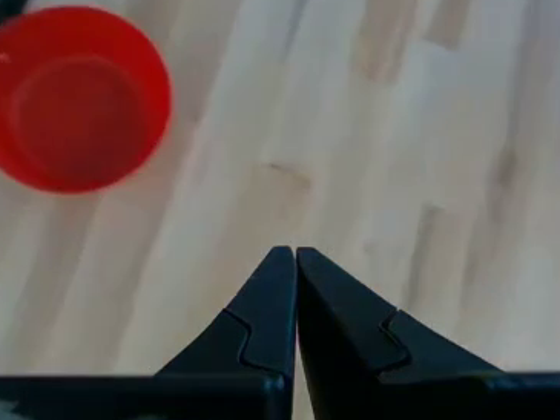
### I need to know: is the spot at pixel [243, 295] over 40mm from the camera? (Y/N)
Y

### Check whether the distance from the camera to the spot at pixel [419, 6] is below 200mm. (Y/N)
N

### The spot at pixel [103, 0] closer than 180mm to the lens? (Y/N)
N

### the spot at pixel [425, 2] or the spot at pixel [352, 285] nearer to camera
the spot at pixel [352, 285]

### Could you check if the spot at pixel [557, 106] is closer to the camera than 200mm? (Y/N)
N

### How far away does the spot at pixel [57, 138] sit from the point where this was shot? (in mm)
327mm

